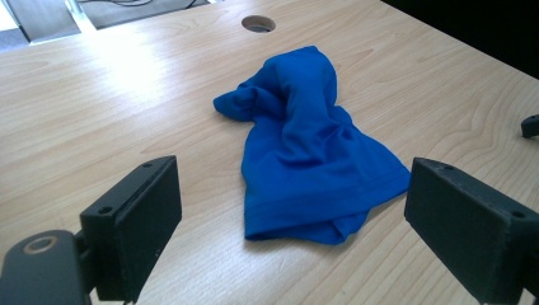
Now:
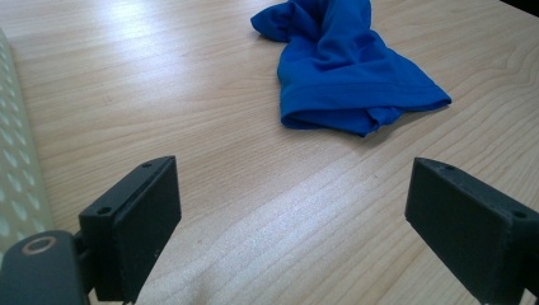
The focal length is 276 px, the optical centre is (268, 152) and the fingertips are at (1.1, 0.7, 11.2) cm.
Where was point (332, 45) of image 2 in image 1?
[296, 139]
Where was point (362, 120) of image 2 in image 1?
[328, 230]
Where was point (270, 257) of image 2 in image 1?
out of view
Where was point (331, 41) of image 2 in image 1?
[294, 135]
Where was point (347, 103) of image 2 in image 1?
[312, 216]
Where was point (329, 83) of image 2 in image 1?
[294, 194]
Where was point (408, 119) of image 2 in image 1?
[376, 212]
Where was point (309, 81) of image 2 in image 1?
[274, 194]
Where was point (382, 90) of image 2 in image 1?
[347, 197]
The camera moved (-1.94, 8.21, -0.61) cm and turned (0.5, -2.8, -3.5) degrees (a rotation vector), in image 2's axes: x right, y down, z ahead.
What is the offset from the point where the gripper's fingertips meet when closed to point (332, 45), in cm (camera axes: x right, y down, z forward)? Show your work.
In image 1: (296, 139)
Lens distortion: small
Without the rotation = (296, 139) rotated by (-0.5, 2.8, 3.5) degrees = (310, 143)
Disparity in y = 143 - 45 = 98 px
Pixels from centre = 143 - 152 = -9 px
Depth = (focal length * move down - pixels from centre * move ahead) / disparity = (276 * 8.21 - (-9) * (-0.61)) / 98 = (2265.96 - 5.49) / 98 = 2260.47 / 98 = 23.1 cm
Right of the camera = (x - centre x) * depth / focal length = (332 - 268) * 23.1 / 276 = 5.4 cm
Down from the camera = (y - centre y) * depth / focal length = (45 - 152) * 23.1 / 276 = -9.0 cm
Offset = (right, down, depth) - fingertips = (5.4, -9.0, 23.1) - (1.1, 0.7, 11.2) = (4.3, -9.7, 11.9) cm
Between the fingers? no
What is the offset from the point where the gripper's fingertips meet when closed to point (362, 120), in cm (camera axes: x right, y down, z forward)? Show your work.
In image 1: (328, 230)
Lens distortion: small
Without the rotation = (328, 230) rotated by (-0.5, 2.8, 3.5) degrees = (337, 238)
Disparity in y = 238 - 120 = 118 px
Pixels from centre = 238 - 152 = 86 px
Depth = (focal length * move down - pixels from centre * move ahead) / disparity = (276 * 8.21 - 86 * (-0.61)) / 118 = (2265.96 - (-52.46)) / 118 = 2318.42 / 118 = 19.6 cm
Right of the camera = (x - centre x) * depth / focal length = (362 - 268) * 19.6 / 276 = 6.7 cm
Down from the camera = (y - centre y) * depth / focal length = (120 - 152) * 19.6 / 276 = -2.3 cm
Offset = (right, down, depth) - fingertips = (6.7, -2.3, 19.6) - (1.1, 0.7, 11.2) = (5.6, -3.0, 8.4) cm
Between the fingers? no
